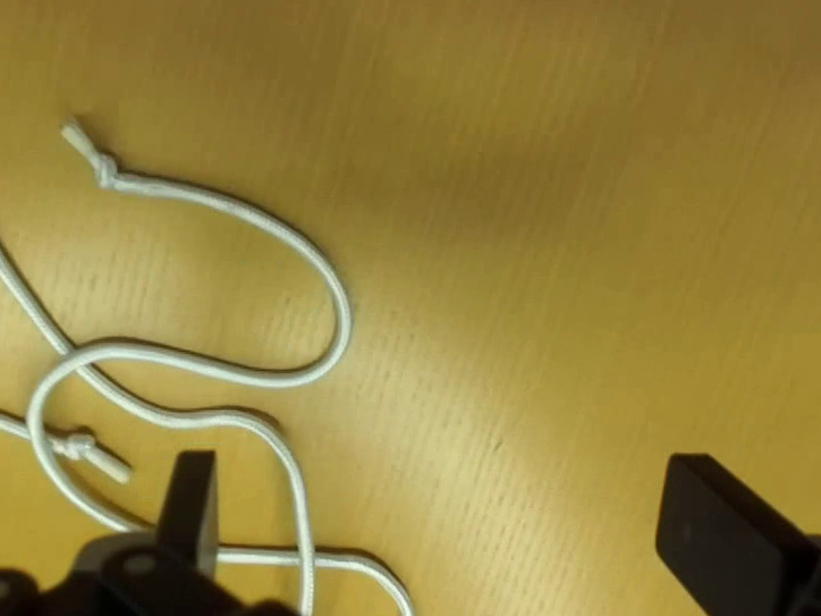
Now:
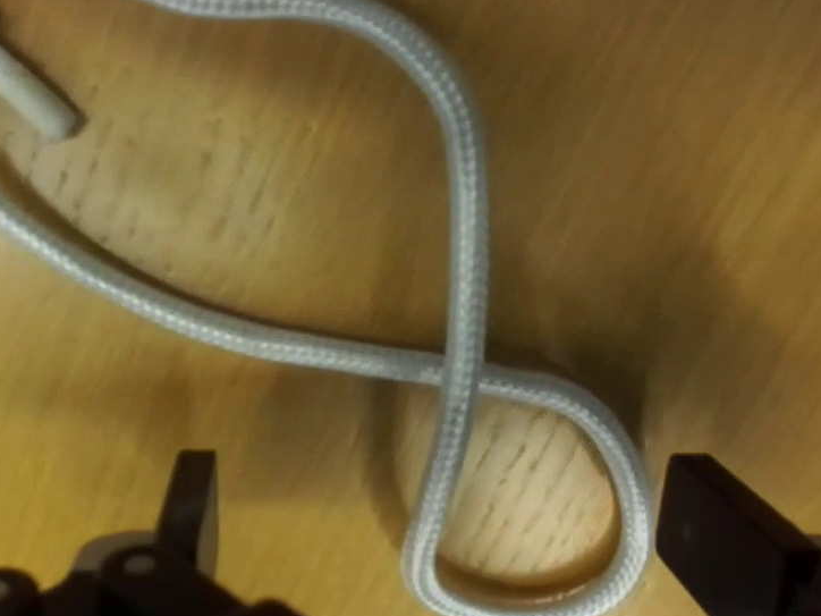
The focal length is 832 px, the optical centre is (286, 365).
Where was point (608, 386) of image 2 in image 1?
[381, 556]
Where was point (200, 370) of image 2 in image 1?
hidden
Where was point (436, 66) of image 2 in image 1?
[280, 445]
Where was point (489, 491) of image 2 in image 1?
[336, 609]
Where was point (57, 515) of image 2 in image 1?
out of view
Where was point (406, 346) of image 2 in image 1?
[284, 549]
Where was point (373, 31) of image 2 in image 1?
[254, 432]
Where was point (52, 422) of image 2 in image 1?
hidden
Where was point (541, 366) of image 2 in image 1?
[349, 551]
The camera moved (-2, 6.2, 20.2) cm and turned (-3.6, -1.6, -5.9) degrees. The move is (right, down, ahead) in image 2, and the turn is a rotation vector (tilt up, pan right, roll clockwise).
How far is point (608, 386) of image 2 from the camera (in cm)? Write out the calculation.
Match in image 1: (381, 556)
Lens distortion: small
Without the rotation = (381, 556) rotated by (3.6, 1.6, 5.9) degrees = (386, 512)
Shift in x = 386 - 608 = -222 px
Pixels from centre = 386 - 286 = 100 px
Depth = (focal length * move right - pixels from centre * move ahead) / shift = (832 * (-2) - 100 * 20.2) / (-222) = (-1664 - 2020) / (-222) = -3684 / (-222) = 16.6 cm
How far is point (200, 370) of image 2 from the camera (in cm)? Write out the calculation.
Match in image 1: hidden, so can't triangulate
Depth by eye ≈ 16.7 cm
